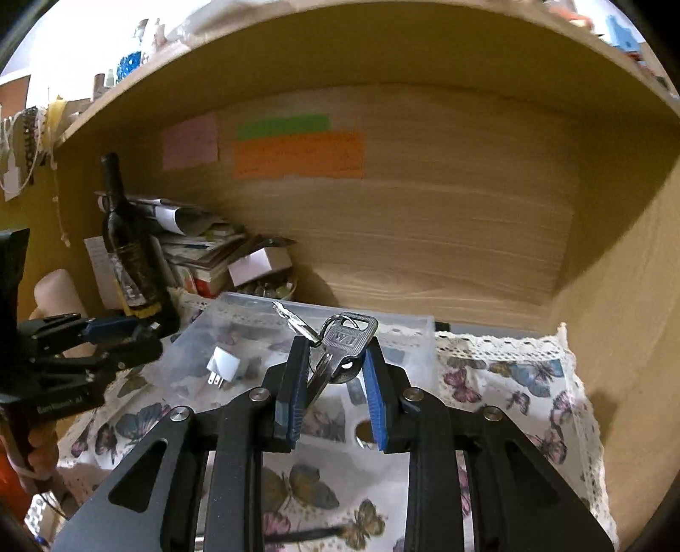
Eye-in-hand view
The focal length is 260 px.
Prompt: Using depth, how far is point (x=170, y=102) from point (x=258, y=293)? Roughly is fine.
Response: ~13 inches

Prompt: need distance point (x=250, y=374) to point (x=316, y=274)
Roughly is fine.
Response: ~7 inches

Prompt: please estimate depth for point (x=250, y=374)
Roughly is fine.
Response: ~11 inches

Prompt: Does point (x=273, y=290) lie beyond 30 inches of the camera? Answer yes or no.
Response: no

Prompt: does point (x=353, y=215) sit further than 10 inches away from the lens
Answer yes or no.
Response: yes

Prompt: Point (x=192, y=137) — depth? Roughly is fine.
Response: ~13 inches

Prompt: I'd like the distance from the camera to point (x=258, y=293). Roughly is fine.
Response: ~14 inches

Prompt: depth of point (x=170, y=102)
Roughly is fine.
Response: ~10 inches

